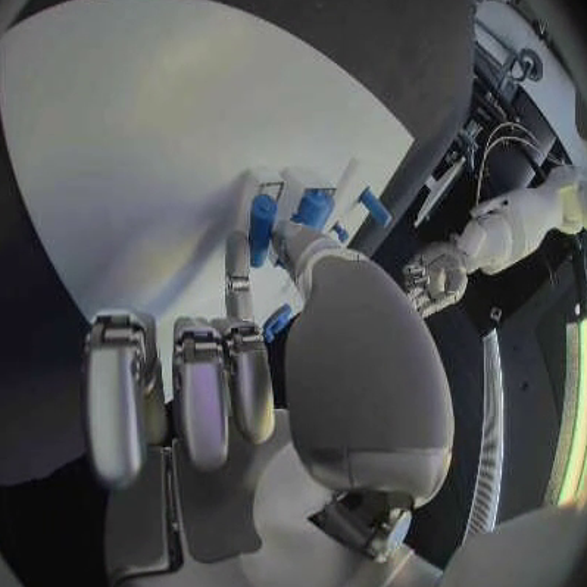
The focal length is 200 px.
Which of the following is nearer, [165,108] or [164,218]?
[165,108]

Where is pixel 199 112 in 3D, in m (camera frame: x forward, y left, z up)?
(0.069, 0.040, 0.066)

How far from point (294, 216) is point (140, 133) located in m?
0.106

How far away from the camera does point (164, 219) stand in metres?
0.091

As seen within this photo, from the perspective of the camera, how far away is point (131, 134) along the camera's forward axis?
0.053 metres

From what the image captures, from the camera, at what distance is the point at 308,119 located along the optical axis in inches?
4.43

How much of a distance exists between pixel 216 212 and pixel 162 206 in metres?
0.036

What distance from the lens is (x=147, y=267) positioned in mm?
101

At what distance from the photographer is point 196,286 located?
148 millimetres

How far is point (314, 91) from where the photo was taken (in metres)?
0.100

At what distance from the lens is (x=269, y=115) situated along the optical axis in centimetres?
9.4

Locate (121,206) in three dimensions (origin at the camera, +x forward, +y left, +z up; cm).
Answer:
(6.8, 8.0, 3.3)

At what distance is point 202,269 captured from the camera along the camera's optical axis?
0.141 m

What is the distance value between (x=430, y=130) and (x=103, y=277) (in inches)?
18.79

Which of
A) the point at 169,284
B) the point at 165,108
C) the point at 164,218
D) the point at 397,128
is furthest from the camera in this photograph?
the point at 397,128

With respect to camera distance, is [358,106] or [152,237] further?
[358,106]

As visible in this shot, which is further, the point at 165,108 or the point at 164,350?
the point at 164,350

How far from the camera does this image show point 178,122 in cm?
6.5

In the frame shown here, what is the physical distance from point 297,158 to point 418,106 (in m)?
0.222

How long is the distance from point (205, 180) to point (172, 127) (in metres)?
0.032

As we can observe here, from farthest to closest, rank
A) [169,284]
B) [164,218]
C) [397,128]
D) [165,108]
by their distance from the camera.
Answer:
[397,128], [169,284], [164,218], [165,108]

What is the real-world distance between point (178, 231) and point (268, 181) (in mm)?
59

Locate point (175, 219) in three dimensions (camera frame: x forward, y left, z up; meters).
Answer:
(0.097, 0.066, 0.034)
